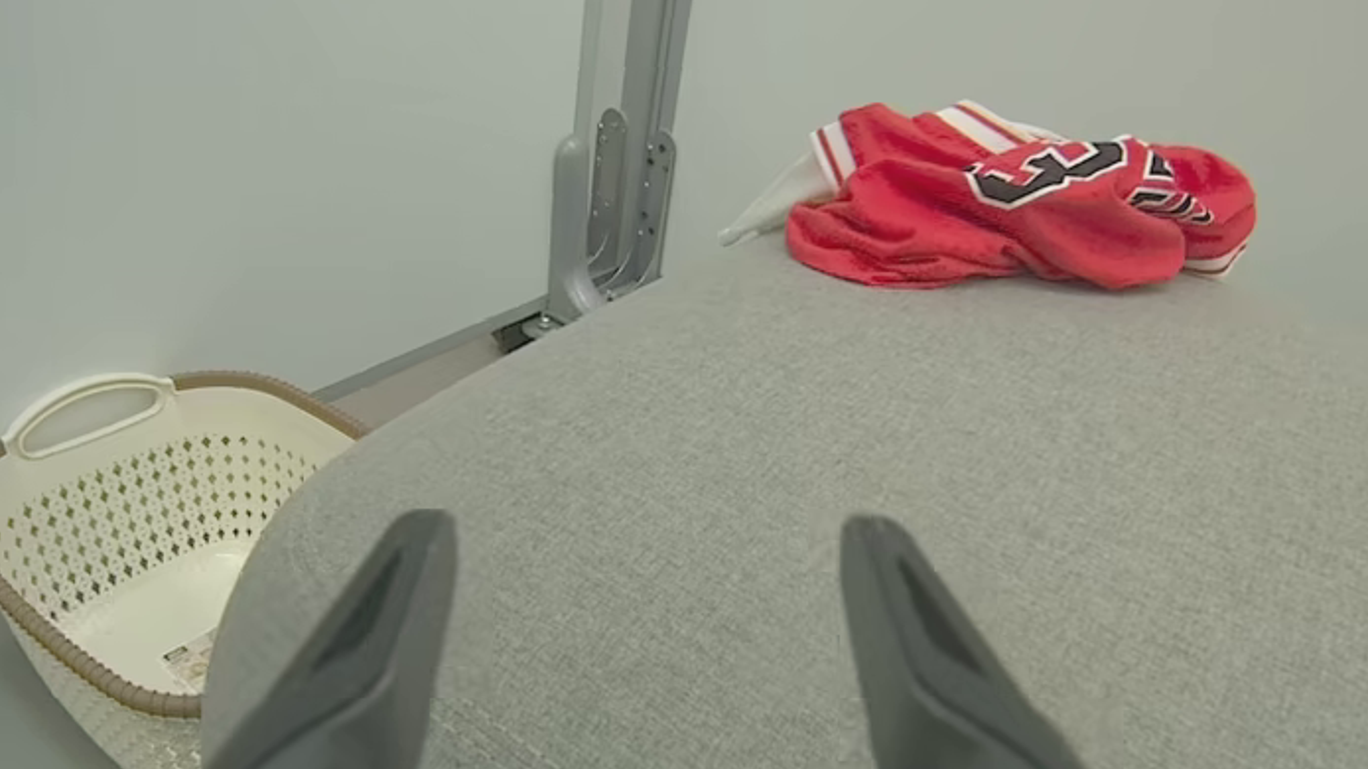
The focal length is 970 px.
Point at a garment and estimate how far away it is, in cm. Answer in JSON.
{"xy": [939, 196], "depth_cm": 46.7}
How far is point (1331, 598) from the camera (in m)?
0.290
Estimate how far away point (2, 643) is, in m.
0.646
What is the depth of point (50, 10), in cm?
53.4
